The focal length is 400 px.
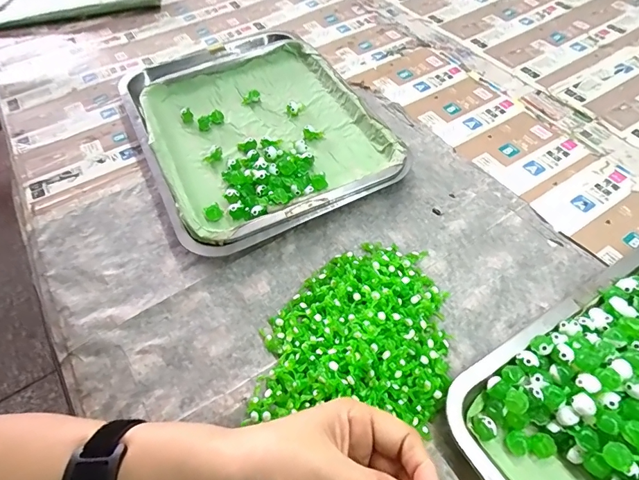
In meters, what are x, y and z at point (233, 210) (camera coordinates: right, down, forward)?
(-0.087, -0.030, 0.403)

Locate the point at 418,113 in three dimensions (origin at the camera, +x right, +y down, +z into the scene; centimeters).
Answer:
(12.8, -16.2, 51.1)

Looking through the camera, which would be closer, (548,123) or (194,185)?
(194,185)

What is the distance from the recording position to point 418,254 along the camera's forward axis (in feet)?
1.251

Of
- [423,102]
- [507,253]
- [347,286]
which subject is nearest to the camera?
[347,286]

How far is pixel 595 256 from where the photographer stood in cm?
38.1

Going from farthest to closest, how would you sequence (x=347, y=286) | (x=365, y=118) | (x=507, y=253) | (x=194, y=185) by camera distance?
(x=365, y=118)
(x=194, y=185)
(x=507, y=253)
(x=347, y=286)

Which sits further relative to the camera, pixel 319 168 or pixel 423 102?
pixel 423 102

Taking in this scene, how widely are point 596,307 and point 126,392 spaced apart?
0.388 metres

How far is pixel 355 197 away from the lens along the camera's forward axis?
405 mm

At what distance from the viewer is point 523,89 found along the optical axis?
534 mm

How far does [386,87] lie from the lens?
0.550 meters

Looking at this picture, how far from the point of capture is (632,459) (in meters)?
0.249

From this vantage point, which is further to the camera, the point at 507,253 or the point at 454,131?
the point at 454,131

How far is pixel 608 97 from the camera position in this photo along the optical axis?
1.687 feet

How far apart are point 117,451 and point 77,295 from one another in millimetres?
185

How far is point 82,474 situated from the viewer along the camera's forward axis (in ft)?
0.758

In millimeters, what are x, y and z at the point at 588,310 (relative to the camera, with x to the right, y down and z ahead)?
(222, 58, 328)

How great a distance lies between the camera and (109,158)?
1.566ft

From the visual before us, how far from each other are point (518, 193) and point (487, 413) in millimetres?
242

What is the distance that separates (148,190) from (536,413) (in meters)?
0.420

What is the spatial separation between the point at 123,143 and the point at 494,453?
0.501 m

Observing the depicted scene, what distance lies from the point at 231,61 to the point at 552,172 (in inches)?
17.38
